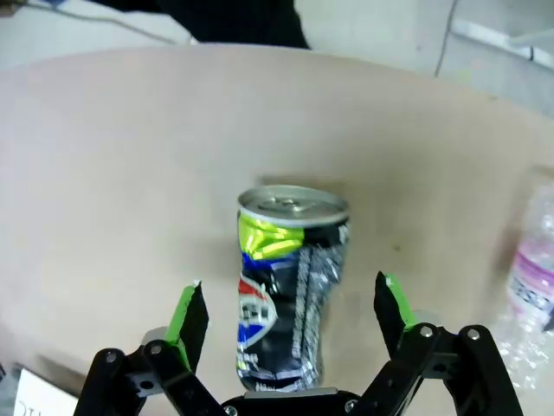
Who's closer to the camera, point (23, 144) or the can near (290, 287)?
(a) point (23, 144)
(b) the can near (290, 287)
b
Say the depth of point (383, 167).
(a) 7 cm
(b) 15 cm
b
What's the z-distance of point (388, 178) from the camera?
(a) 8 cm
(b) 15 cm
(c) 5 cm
b
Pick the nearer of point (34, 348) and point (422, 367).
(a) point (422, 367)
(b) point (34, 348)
a
